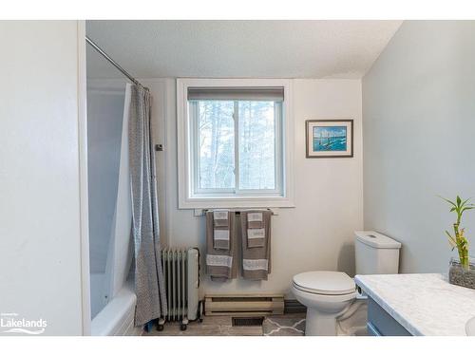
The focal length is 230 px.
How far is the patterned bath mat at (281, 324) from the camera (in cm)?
182.6
